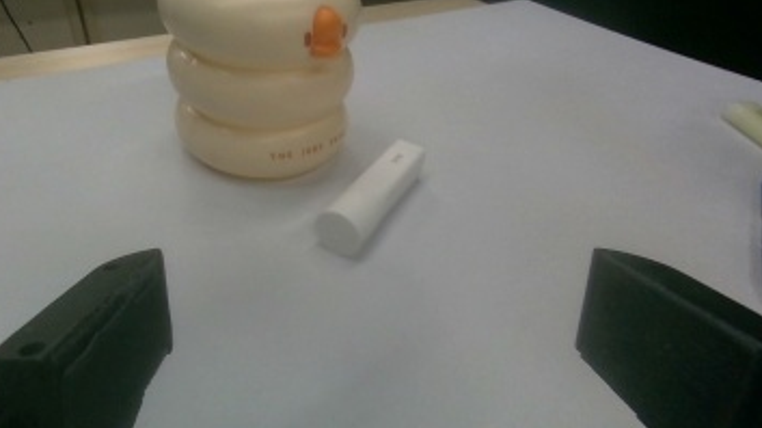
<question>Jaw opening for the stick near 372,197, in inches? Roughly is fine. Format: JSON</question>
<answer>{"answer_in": 1}</answer>
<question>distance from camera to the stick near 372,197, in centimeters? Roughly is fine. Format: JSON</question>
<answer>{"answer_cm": 23}</answer>
